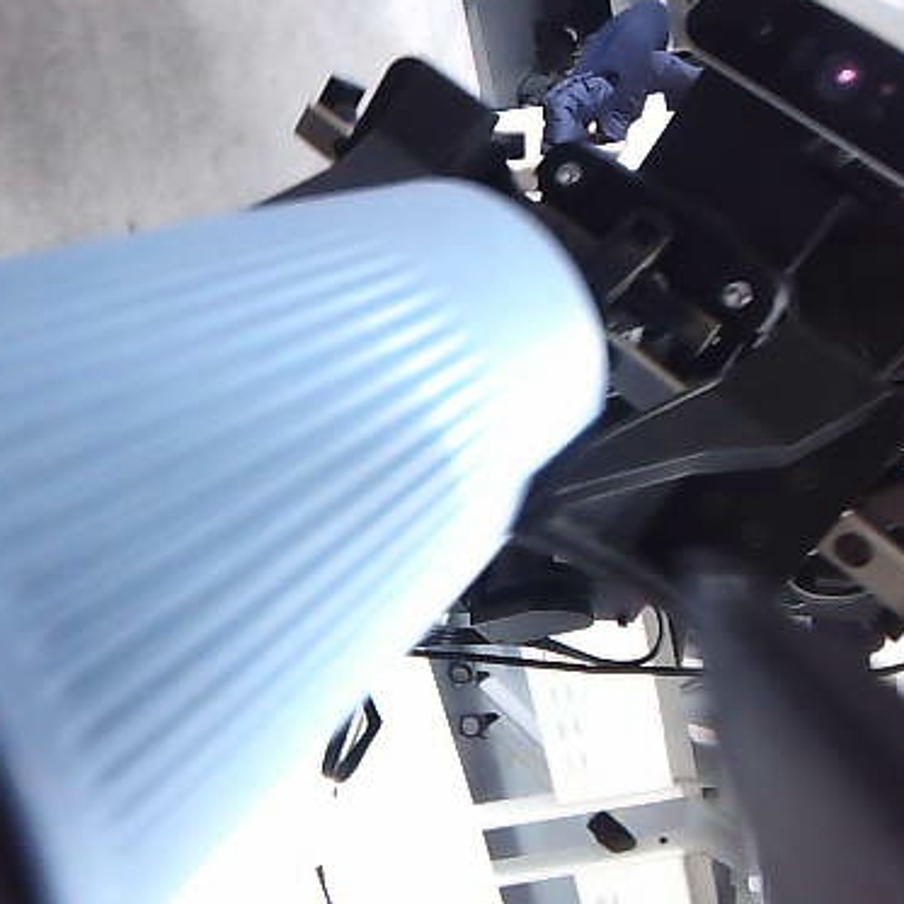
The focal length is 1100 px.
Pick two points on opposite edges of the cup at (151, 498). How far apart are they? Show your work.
Actual span ≈ 6.2 cm
Opposite edges: (102, 241), (219, 845)
Span in the image = √((219 − 102)² + (845 − 241)²) = 615 px
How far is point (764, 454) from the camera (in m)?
0.192
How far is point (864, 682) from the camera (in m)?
0.091
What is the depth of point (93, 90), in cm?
39.6
